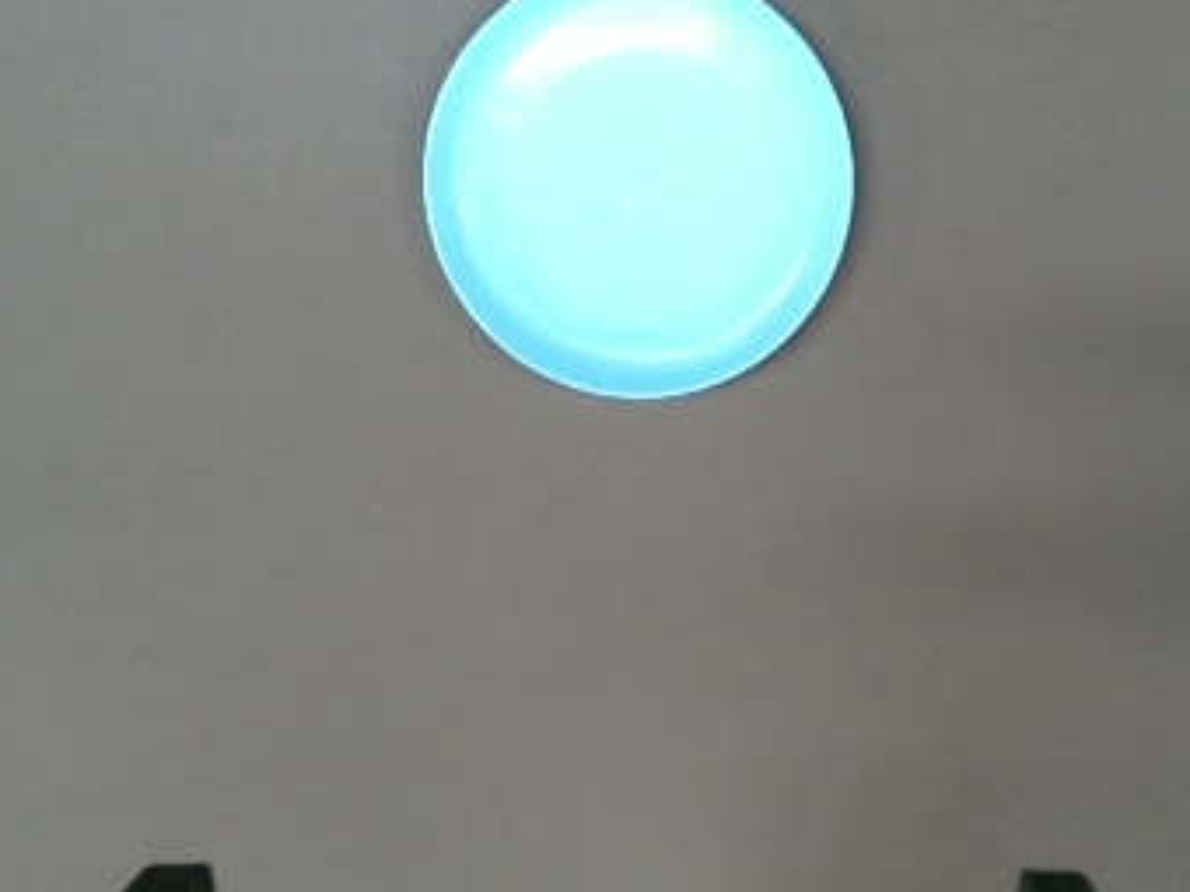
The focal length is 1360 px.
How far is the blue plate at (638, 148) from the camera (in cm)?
58.6
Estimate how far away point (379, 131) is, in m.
0.599
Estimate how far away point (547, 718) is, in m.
0.653
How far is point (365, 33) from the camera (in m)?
0.590
